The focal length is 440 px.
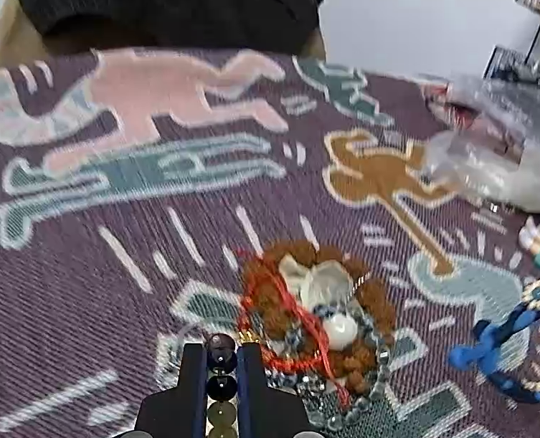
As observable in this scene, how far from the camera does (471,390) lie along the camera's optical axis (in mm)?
239

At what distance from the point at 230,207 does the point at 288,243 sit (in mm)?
62

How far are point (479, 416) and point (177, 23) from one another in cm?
60.3

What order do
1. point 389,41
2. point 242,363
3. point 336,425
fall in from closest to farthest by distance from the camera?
point 242,363 < point 336,425 < point 389,41

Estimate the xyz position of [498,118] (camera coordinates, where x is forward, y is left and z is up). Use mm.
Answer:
(438, -257, 113)

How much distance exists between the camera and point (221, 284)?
259mm

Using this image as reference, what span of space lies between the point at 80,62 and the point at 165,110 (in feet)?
0.320

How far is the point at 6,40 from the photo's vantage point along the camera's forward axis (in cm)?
48.7

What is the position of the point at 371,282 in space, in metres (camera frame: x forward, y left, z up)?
(0.264, -0.063, -0.038)

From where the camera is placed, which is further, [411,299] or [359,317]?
[411,299]

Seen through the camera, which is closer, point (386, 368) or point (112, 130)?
point (386, 368)

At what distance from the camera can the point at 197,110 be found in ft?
1.363

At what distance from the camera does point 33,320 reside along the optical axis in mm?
207

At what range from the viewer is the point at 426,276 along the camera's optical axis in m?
0.308

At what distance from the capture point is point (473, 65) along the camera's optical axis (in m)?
0.925

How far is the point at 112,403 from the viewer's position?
7.30 inches

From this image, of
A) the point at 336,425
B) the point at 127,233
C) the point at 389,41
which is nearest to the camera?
the point at 336,425

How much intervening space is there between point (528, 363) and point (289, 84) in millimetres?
365

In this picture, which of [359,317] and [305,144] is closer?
[359,317]

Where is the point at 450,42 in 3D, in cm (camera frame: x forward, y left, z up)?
(96.3, -45.2, 43.3)

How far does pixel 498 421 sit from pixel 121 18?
599 mm

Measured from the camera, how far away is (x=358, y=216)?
1.125 ft

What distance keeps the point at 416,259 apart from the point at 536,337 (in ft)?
0.381
